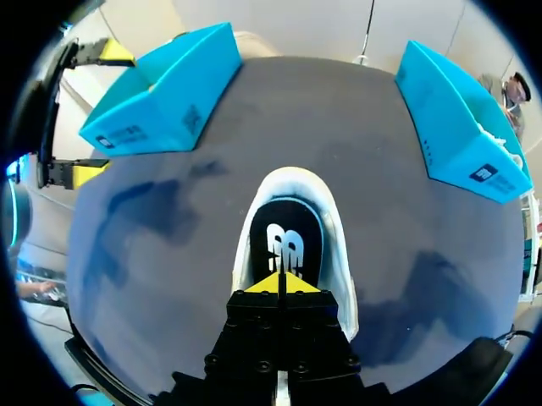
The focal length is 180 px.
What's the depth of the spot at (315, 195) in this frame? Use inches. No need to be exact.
about 5 inches
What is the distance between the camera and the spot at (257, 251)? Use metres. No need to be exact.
about 0.14 metres
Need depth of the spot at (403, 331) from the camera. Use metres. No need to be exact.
about 0.17 metres
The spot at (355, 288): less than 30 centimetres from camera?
yes
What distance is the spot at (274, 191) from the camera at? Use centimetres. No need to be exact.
about 12 centimetres
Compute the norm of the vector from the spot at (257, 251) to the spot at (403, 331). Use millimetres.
about 244 millimetres
